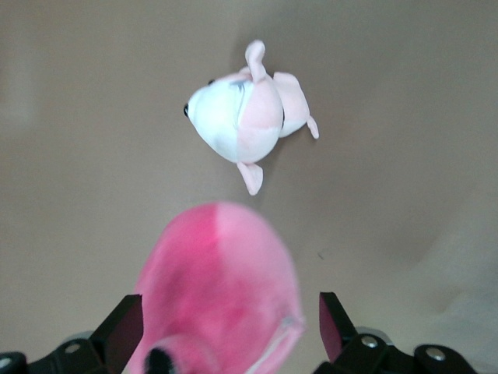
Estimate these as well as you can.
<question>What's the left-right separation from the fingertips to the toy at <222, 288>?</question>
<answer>left: 0.7 centimetres</answer>
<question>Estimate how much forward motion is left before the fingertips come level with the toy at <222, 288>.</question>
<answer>2.7 centimetres</answer>
